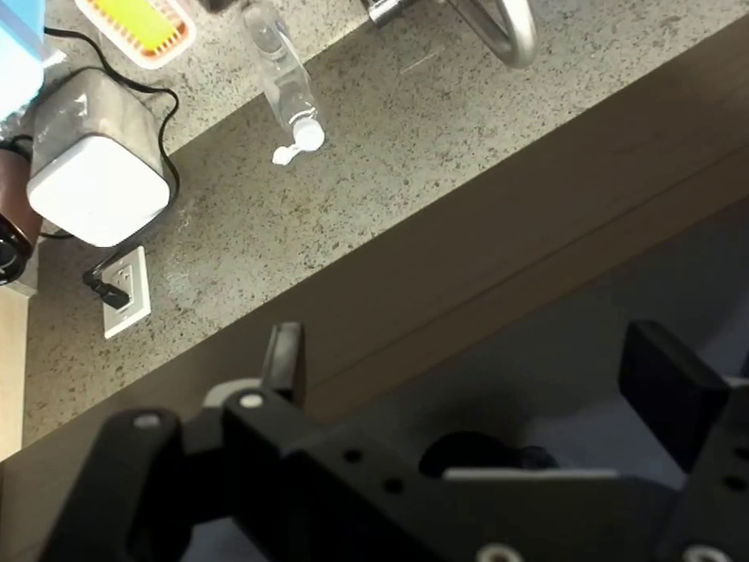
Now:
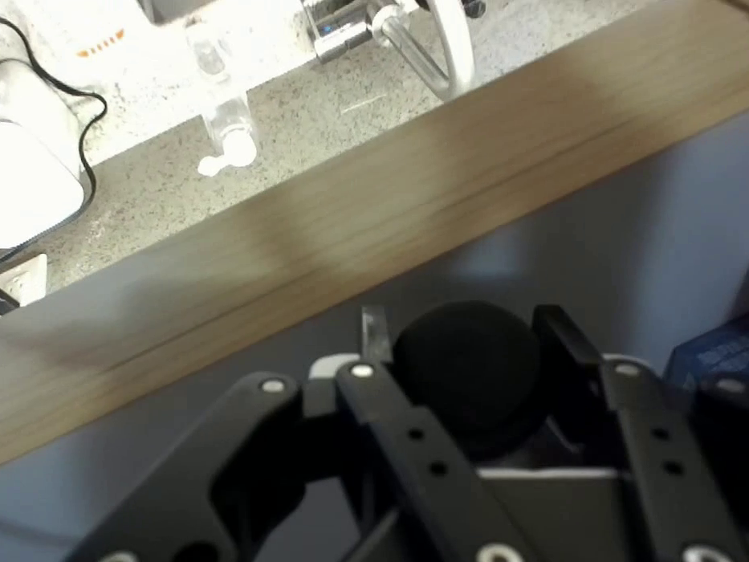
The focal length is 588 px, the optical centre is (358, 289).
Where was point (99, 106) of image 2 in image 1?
[170, 99]
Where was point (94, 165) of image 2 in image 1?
[172, 154]
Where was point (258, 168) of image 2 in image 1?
[326, 145]
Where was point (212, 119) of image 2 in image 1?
[276, 100]
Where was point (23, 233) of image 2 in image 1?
[122, 232]
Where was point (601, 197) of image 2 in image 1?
[673, 249]
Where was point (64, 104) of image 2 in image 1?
[139, 102]
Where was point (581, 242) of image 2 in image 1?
[655, 283]
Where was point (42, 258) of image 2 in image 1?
[140, 250]
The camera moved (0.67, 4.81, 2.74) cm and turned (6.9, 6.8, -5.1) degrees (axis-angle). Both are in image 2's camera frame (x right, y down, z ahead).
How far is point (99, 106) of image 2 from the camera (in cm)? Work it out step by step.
Match in image 1: (170, 99)
Lens distortion: small
With the camera's turn undone = (170, 99) rotated by (-6.9, -6.8, 5.1) degrees = (113, 149)
Parallax in y = 149 - 106 = 43 px
Pixels from centre = 149 - 289 = -140 px
Depth = (focal length * move down - pixels from centre * move ahead) / parallax = (588 * 4.81 - (-140) * 2.74) / 43 = (2828.28 - (-383.6)) / 43 = 3211.88 / 43 = 74.7 cm
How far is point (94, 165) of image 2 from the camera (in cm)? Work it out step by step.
Match in image 1: (172, 154)
Lens distortion: small
With the camera's turn undone = (172, 154) rotated by (-6.9, -6.8, 5.1) degrees = (107, 203)
Parallax in y = 203 - 165 = 38 px
Pixels from centre = 203 - 289 = -86 px
Depth = (focal length * move down - pixels from centre * move ahead) / parallax = (588 * 4.81 - (-86) * 2.74) / 38 = (2828.28 - (-235.64)) / 38 = 3063.92 / 38 = 80.6 cm
